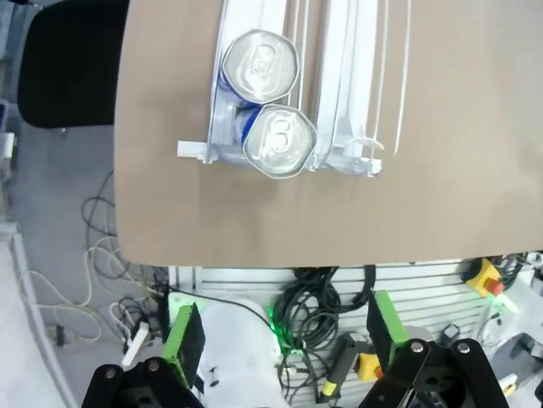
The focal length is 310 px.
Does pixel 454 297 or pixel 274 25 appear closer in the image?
pixel 274 25

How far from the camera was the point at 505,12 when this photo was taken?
0.346 metres

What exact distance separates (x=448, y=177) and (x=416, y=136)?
0.090m

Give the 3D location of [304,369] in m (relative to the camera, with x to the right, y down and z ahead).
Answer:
(0.066, 0.333, 0.582)

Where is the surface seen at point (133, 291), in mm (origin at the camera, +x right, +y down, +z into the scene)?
(-655, 391, 1323)

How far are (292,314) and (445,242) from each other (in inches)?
12.04

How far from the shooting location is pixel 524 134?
422 millimetres

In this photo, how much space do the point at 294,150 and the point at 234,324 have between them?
0.370 m

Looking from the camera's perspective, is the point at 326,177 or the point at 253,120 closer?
the point at 253,120

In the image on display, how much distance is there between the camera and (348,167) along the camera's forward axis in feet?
1.079

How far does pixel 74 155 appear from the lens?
111.1cm

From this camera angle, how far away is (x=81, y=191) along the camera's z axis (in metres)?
1.157

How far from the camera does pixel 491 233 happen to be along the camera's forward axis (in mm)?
465

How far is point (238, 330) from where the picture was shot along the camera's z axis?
47.5 cm

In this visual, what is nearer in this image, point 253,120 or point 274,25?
point 253,120

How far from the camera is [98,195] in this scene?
1177 mm

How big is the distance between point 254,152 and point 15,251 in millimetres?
1567

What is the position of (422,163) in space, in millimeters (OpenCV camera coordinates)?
(211, -63, 394)

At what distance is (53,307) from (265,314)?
137.2 centimetres

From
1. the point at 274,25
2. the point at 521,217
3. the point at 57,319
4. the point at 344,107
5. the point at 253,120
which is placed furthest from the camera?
the point at 57,319

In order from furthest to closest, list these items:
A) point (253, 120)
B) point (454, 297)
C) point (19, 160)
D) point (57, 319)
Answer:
point (57, 319)
point (19, 160)
point (454, 297)
point (253, 120)

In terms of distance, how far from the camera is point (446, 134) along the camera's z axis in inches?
15.30

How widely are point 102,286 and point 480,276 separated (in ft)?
4.885
